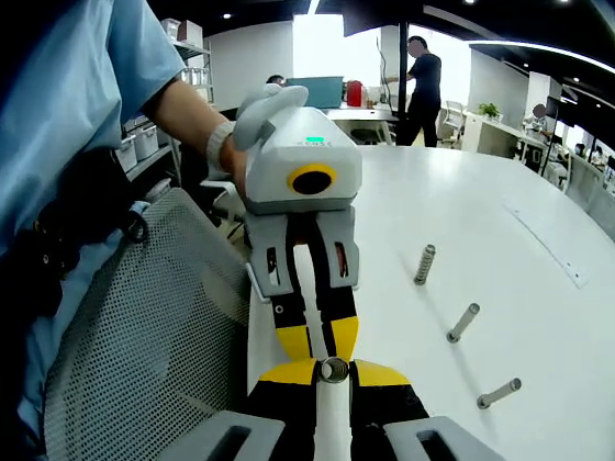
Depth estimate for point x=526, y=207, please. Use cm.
Close to 42.0 cm.
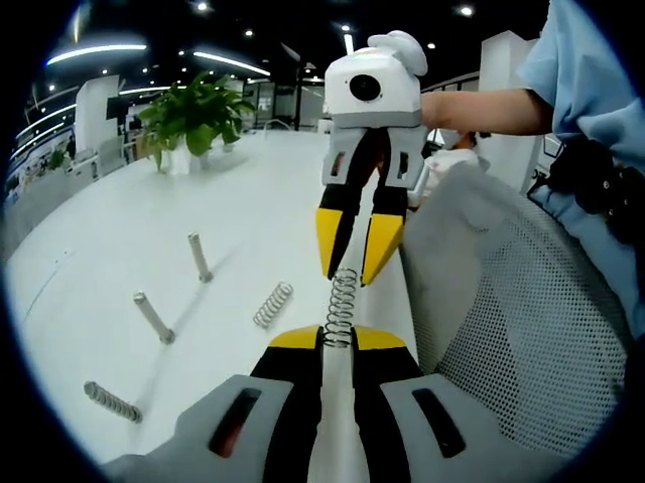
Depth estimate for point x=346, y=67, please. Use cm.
Close to 11.9 cm.
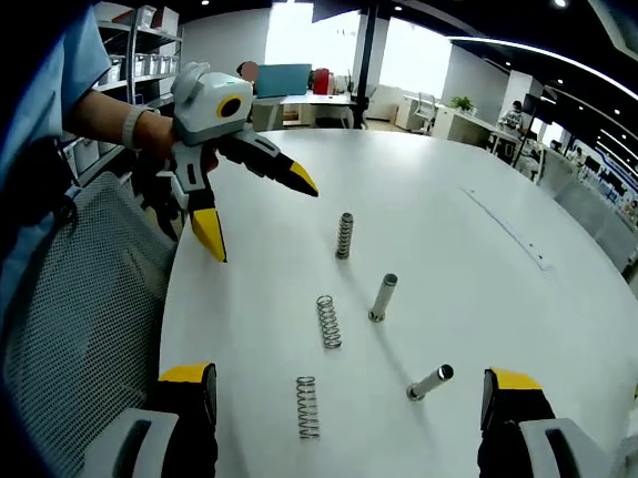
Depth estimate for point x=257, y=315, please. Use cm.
Close to 21.9 cm.
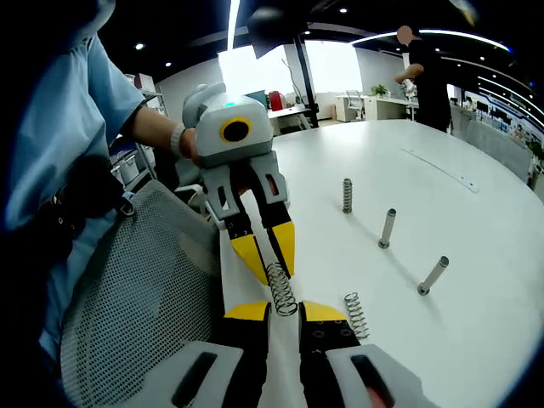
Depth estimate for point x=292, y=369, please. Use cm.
Close to 12.8 cm.
